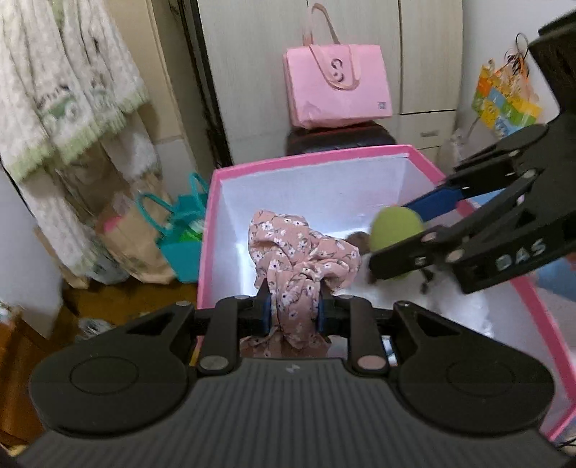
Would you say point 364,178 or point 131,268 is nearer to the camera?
point 364,178

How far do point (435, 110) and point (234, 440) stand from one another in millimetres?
1300

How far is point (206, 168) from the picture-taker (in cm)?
115.8

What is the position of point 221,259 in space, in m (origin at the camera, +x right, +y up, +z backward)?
(-0.058, -0.031, -0.217)

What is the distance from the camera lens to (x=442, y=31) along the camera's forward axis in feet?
2.50

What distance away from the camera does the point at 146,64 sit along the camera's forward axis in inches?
29.92

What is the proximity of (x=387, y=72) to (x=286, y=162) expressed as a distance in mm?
882

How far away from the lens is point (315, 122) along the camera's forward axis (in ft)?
2.62

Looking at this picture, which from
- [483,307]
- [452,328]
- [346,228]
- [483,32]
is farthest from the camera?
[483,32]

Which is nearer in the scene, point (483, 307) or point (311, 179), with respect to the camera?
point (483, 307)

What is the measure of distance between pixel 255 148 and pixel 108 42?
2.226 ft

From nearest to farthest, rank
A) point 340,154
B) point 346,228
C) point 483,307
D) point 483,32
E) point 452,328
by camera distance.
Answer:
point 452,328, point 483,307, point 340,154, point 346,228, point 483,32

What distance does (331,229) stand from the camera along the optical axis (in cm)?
31.7

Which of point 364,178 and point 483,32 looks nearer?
point 364,178

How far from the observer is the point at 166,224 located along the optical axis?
0.91 m

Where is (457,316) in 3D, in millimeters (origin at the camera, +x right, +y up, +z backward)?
(117, -66, -153)

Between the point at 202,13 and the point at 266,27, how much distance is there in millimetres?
214

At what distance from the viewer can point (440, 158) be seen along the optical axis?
1171 millimetres

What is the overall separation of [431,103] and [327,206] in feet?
3.38

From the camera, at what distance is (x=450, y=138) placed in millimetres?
1099

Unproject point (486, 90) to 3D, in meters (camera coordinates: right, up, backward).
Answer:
(0.726, 0.486, -0.707)

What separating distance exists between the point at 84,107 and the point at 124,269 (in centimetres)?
61.5

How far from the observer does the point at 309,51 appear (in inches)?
28.51
